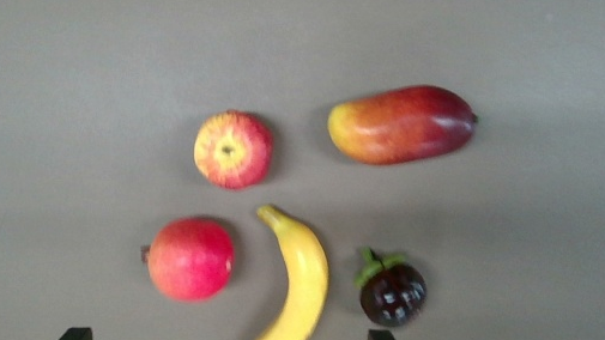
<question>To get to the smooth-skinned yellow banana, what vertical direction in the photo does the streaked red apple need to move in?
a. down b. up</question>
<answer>a. down</answer>
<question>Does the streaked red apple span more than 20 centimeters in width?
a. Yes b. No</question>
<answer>b. No</answer>
